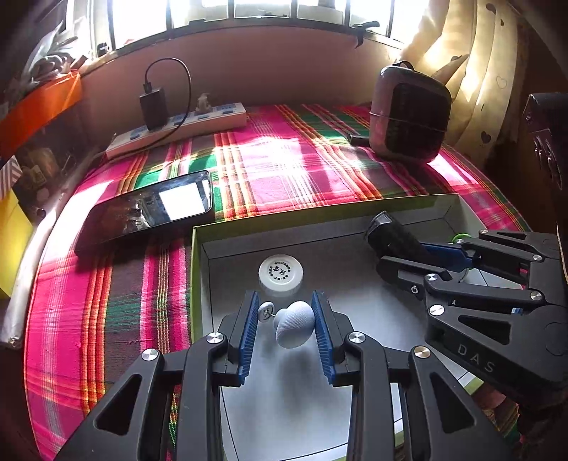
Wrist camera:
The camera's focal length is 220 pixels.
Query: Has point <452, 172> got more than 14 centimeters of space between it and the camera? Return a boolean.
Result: true
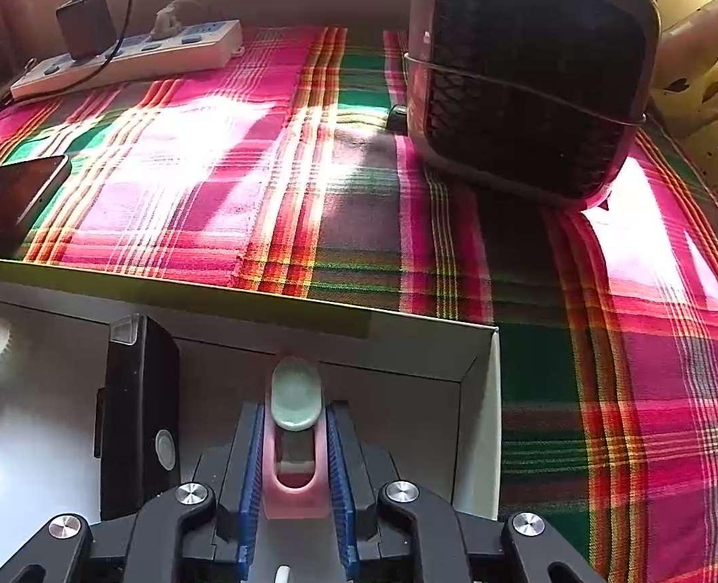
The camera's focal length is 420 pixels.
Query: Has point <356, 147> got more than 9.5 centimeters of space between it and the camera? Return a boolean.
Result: true
